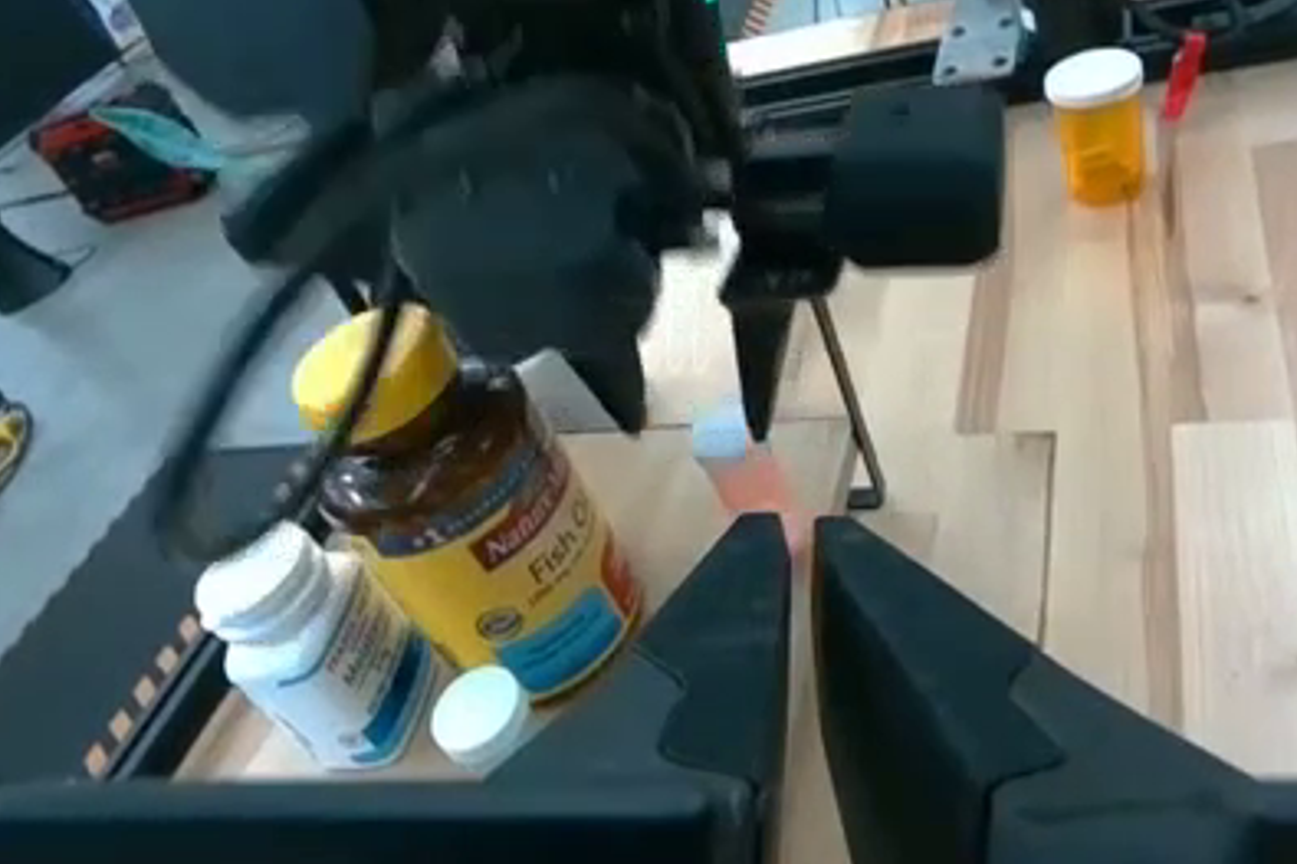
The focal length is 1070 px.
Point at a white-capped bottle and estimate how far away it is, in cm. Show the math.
Pixel: (333, 661)
Endpoints: (231, 560), (408, 737)
Size in the image = √((408 − 231)² + (737 − 560)²) = 250 px
Real size ≈ 8.7 cm
Distance from the camera = focal length × real size / size in the image = 1070 × 8.7 / 250 = 37.2 cm
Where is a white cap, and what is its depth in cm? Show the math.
Pixel: (484, 707)
Endpoints: (447, 753), (517, 683)
Size in the image = √((517 − 447)² + (753 − 683)²) = 99 px
Real size ≈ 2.6 cm
Distance from the camera = focal length × real size / size in the image = 1070 × 2.6 / 99 = 28.1 cm
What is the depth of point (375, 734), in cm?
36.0
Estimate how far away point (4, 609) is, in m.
2.244
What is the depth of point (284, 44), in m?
0.181
